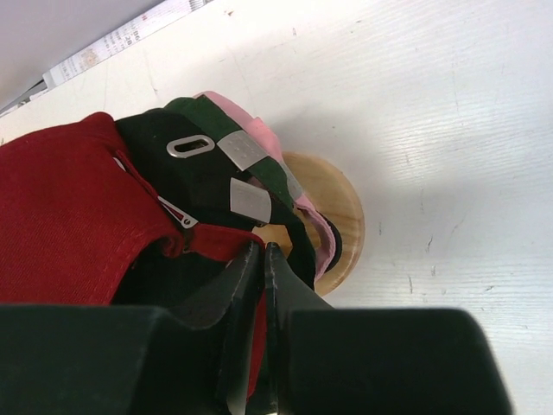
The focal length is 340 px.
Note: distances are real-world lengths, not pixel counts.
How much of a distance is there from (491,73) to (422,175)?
9.5 centimetres

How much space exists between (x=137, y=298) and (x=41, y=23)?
1.502 ft

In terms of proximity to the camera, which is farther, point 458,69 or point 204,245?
point 458,69

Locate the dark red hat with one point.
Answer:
(60, 216)

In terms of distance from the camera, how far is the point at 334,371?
0.030 m

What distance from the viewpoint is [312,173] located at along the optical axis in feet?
1.035

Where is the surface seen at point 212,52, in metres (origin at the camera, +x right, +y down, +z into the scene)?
(-0.073, -0.182, 0.381)

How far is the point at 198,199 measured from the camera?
0.155 meters

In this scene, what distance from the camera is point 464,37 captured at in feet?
0.894

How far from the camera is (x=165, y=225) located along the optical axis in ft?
0.471

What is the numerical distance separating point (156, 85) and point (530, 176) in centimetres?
40.8

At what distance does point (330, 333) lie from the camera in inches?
1.27

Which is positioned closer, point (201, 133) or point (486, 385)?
point (486, 385)

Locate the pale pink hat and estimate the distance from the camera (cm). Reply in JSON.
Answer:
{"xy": [260, 139], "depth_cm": 20.0}

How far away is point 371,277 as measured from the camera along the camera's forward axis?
0.334 metres

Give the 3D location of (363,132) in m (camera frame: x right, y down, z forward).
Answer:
(0.082, -0.075, 0.319)

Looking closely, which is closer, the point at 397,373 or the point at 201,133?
the point at 397,373

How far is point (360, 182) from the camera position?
12.85 inches

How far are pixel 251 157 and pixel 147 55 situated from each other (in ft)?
1.083
